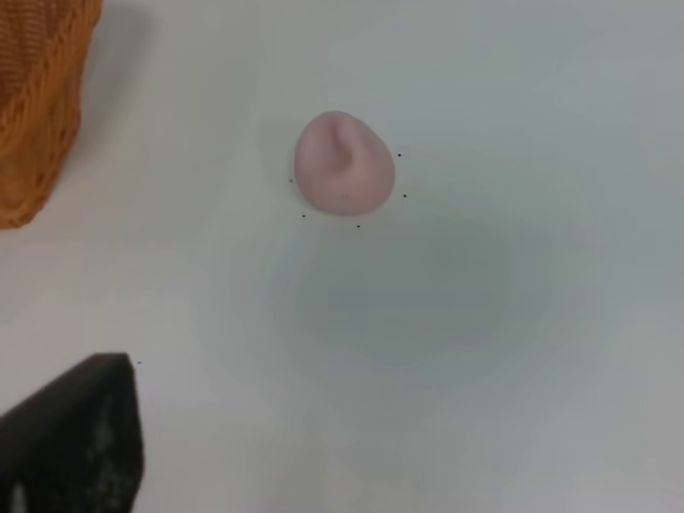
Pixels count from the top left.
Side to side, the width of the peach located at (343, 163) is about 7 centimeters.
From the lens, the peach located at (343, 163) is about 48 centimeters away.
